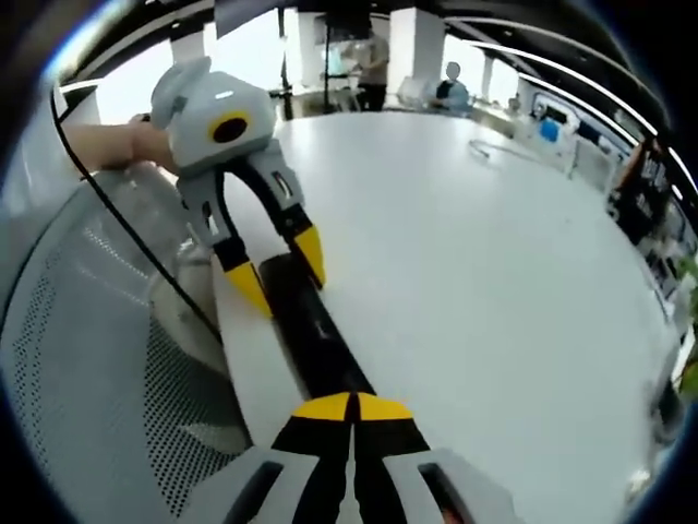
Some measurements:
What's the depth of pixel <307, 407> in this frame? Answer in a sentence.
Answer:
The image puts pixel <307, 407> at a depth of 84 millimeters.
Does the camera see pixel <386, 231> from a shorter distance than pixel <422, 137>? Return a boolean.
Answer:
true
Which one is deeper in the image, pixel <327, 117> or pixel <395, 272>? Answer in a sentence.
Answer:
Of pixel <395, 272> and pixel <327, 117>, the camera is farther from pixel <327, 117>.
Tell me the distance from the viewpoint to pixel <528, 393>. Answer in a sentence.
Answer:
The z-distance from the camera to pixel <528, 393> is 131 millimeters.
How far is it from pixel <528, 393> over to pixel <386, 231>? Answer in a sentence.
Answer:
Taking depth into account, pixel <528, 393> and pixel <386, 231> are 211 millimeters apart.
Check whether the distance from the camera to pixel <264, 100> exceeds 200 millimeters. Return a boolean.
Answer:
false
